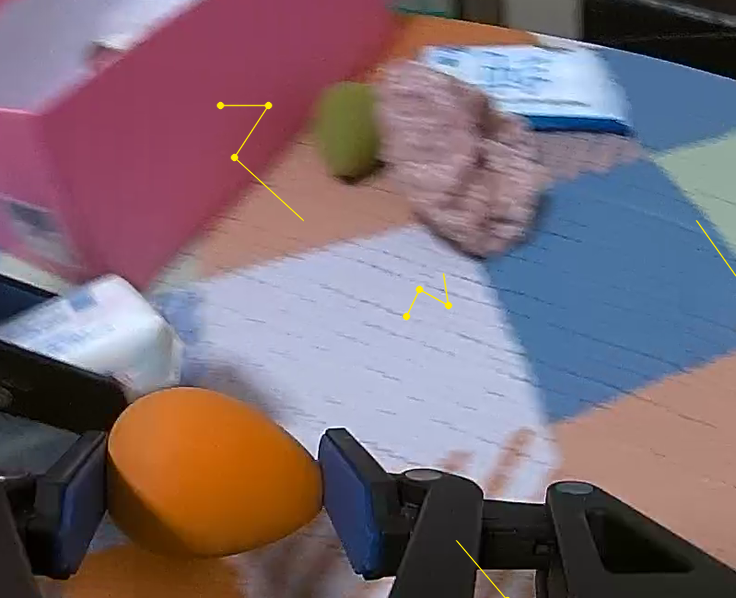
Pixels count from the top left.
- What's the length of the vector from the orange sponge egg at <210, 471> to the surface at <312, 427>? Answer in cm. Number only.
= 12.3
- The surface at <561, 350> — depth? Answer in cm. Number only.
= 26.1
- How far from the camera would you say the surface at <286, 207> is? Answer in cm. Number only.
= 34.3
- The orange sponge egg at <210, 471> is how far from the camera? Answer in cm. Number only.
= 12.7
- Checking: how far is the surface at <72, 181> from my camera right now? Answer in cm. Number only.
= 25.5
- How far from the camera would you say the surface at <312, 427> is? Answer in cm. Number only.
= 24.9
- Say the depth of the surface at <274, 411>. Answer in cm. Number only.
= 25.7
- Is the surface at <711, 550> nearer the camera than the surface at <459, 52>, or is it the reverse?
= surface at <711, 550>
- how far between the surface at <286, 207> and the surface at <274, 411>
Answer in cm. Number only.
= 12.4
